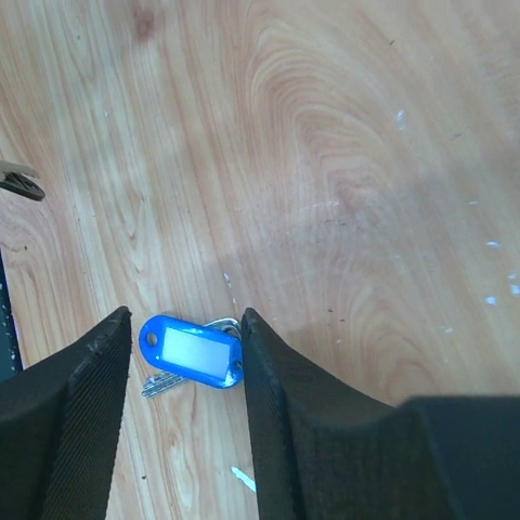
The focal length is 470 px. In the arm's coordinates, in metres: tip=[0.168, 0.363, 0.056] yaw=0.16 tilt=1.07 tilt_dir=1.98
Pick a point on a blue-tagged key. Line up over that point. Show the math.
Blue-tagged key: at (193, 351)
Where the gripper would land: (230, 320)
Error right in the image ~ -0.014 m
Error up in the image ~ -0.012 m
Image right, in the arm's axes = (cos(yaw), sin(yaw)) = (cos(0.16), sin(0.16)) = (0.987, 0.159)
Image up, in the arm's axes = (-sin(yaw), cos(yaw)) = (-0.159, 0.987)
Move = error right * image right + error up * image up = -0.014 * (0.987, 0.159) + (-0.012) * (-0.159, 0.987) = (-0.012, -0.014) m
Goal = tip + move = (0.168, 0.363) + (-0.012, -0.014) = (0.156, 0.349) m
Distance to move = sqrt((-0.012)**2 + (-0.014)**2) = 0.018 m
Lined up to begin with (within 0.02 m)? 0.018 < 0.02, so yes
